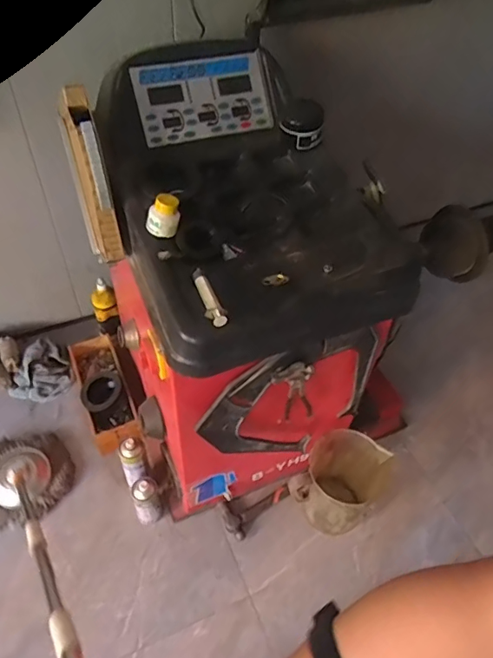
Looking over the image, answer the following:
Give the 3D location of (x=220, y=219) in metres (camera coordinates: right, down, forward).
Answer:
(-0.049, -0.203, 0.945)

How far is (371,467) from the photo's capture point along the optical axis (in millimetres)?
1256

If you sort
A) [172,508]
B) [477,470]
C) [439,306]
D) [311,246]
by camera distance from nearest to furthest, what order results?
[311,246]
[172,508]
[477,470]
[439,306]

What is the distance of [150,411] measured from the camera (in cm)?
118.2

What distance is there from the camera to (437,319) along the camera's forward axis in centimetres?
169.9

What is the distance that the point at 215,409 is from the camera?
0.947 m

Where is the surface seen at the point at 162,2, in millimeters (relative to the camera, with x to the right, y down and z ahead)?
(-186, -726, 1135)

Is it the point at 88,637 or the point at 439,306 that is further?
the point at 439,306

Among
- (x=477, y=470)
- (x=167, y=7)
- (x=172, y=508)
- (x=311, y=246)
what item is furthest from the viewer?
(x=477, y=470)

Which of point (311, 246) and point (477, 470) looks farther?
point (477, 470)

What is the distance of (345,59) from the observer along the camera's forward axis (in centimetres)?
192.1

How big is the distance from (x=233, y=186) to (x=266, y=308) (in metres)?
0.326

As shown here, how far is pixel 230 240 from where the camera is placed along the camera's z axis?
2.963ft

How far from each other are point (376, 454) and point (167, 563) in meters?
0.572

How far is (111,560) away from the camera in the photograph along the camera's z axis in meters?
1.258

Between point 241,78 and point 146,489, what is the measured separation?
3.047 ft

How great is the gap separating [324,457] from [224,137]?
78.9 centimetres

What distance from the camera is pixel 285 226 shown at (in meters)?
0.924

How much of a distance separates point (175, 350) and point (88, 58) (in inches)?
32.78

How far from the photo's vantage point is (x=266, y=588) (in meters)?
1.206

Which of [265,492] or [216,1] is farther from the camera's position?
[265,492]

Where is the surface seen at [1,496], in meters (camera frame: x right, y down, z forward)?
(-0.623, 0.427, 1.298)

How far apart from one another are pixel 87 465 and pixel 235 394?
0.647 metres
